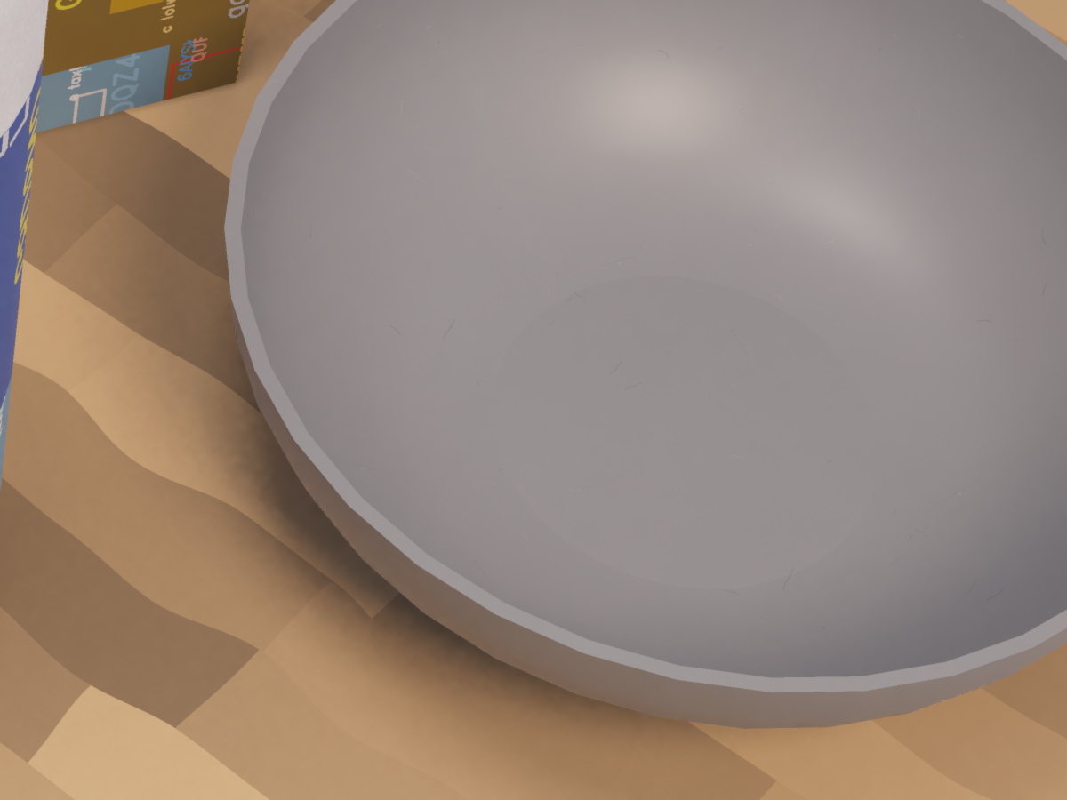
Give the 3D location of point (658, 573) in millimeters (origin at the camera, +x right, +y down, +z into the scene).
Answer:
(23, 33, 786)

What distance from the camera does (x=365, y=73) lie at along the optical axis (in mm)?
808

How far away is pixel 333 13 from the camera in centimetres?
79.3

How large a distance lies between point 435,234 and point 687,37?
0.067 m

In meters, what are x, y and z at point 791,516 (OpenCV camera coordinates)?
(0.049, 0.022, 0.799)

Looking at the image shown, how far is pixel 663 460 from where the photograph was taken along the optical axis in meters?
0.803

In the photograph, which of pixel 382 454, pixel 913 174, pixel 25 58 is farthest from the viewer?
pixel 913 174

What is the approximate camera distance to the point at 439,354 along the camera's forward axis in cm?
80.8

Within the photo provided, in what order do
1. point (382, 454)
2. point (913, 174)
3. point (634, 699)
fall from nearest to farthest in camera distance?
1. point (634, 699)
2. point (382, 454)
3. point (913, 174)

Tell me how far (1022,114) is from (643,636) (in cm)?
13.7

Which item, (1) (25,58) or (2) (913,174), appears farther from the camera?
(2) (913,174)

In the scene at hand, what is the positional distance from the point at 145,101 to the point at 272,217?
0.069 m

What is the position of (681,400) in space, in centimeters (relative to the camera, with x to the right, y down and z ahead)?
(2.9, 0.0, 81.2)

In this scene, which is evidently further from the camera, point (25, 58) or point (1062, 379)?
point (1062, 379)

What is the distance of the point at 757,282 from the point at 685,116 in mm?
37

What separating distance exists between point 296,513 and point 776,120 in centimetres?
13.4

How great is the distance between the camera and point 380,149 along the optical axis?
2.669ft

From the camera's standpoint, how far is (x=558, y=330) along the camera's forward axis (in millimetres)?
818

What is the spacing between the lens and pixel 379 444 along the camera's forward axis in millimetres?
785

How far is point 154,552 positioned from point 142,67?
0.110 metres

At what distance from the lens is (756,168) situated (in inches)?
33.16

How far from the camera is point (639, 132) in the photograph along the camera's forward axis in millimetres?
840

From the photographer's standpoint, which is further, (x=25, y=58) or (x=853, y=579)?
(x=853, y=579)
